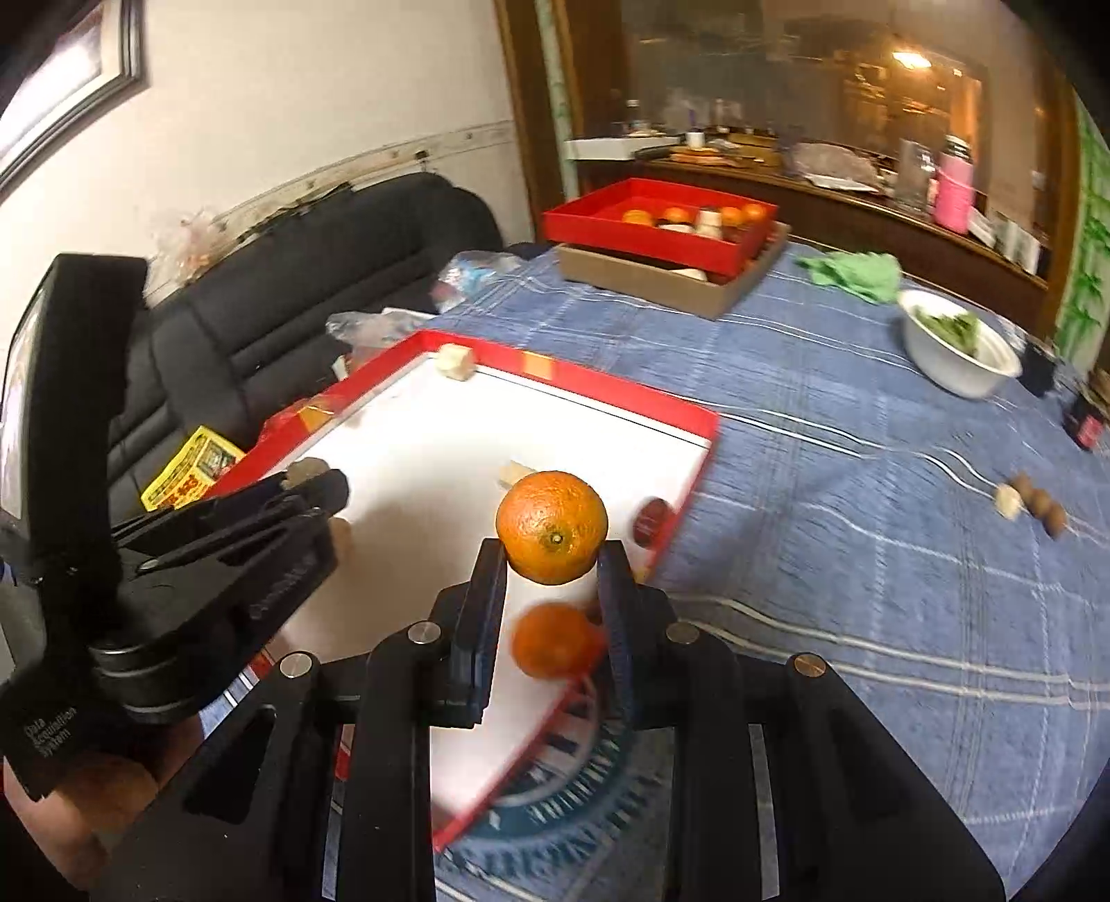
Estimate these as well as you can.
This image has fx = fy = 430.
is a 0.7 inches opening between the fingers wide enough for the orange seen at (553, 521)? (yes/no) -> No.
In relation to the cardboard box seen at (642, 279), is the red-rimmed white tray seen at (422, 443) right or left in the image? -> Left.
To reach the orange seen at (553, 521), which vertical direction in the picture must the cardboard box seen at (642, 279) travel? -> Down.
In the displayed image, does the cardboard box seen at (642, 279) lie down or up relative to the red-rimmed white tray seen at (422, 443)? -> Up.
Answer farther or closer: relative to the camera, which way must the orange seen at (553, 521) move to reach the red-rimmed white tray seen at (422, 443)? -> Farther.
